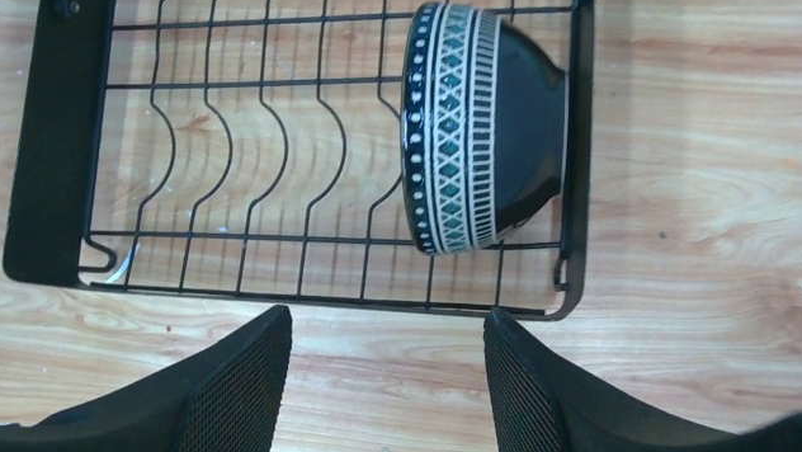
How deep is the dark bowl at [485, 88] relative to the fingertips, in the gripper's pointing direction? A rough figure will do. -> The dark bowl at [485, 88] is 9 centimeters ahead.
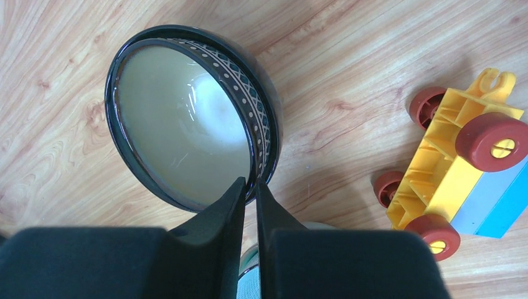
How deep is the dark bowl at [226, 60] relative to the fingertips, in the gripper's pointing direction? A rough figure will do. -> The dark bowl at [226, 60] is 4 centimeters ahead.
